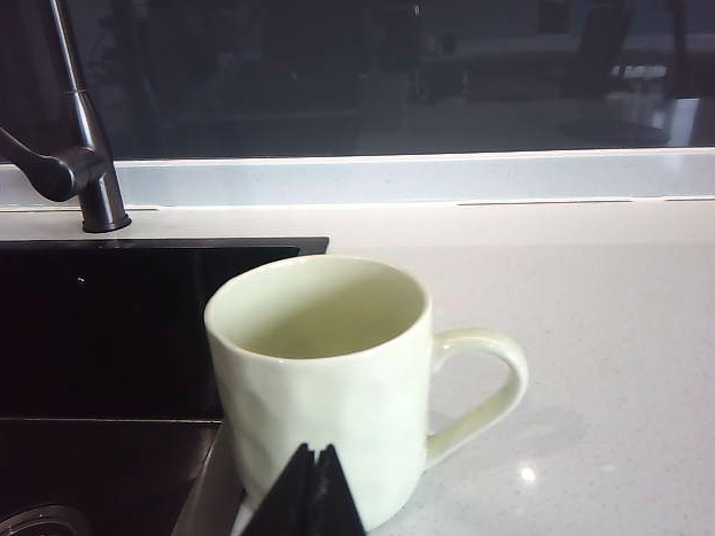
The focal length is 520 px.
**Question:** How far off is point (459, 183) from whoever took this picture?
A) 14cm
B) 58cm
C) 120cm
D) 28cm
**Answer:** B

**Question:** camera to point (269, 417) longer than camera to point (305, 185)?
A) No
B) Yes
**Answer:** A

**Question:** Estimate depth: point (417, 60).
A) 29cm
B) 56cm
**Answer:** B

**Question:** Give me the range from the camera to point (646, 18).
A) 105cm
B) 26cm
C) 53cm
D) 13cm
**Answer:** C

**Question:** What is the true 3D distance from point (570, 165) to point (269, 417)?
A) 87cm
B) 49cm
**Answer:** B

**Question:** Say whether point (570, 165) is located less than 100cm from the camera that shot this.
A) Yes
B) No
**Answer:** A

